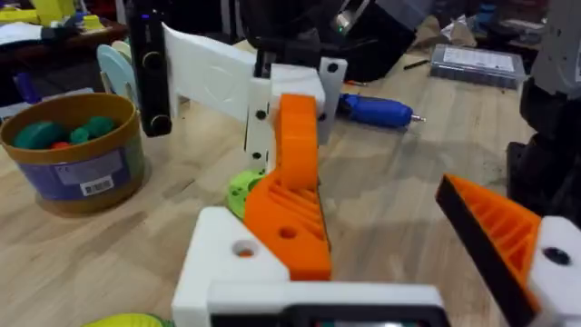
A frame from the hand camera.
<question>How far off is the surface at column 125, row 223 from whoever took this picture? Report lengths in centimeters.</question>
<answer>39 centimeters</answer>
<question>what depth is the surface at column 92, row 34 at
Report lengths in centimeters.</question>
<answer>139 centimeters</answer>
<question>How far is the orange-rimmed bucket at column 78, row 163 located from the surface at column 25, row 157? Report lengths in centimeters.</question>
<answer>5 centimeters</answer>
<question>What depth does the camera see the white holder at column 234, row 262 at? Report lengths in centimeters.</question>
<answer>10 centimeters</answer>
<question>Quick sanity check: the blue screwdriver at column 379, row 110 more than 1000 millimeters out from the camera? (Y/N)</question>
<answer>N</answer>
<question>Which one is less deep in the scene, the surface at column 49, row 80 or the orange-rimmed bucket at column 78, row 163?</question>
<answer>the orange-rimmed bucket at column 78, row 163</answer>
